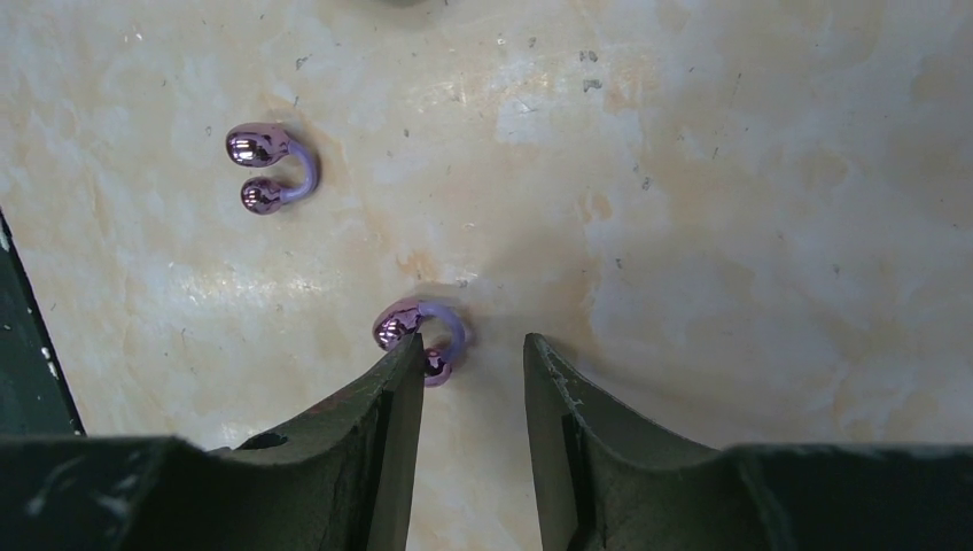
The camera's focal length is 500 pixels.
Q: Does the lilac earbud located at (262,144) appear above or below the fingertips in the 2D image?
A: above
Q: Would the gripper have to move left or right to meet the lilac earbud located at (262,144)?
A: left
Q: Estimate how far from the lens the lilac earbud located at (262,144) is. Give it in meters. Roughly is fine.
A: 0.15m
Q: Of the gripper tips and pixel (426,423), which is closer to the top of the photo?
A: the gripper tips
